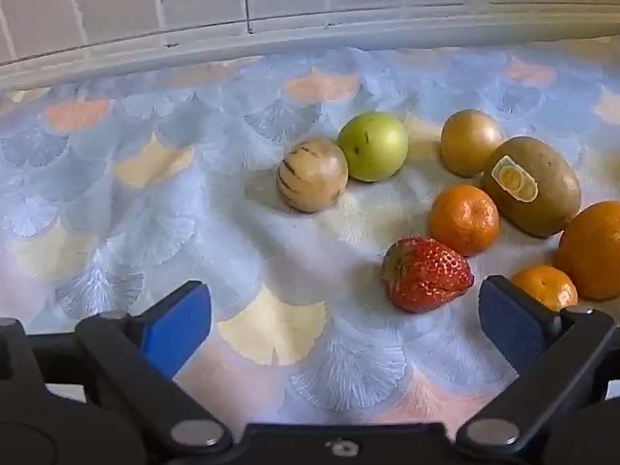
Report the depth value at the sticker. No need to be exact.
About 0.29 m.

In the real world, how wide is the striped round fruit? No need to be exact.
About 0.04 m.

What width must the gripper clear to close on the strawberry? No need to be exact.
About 0.04 m.

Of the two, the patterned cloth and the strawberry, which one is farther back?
The patterned cloth.

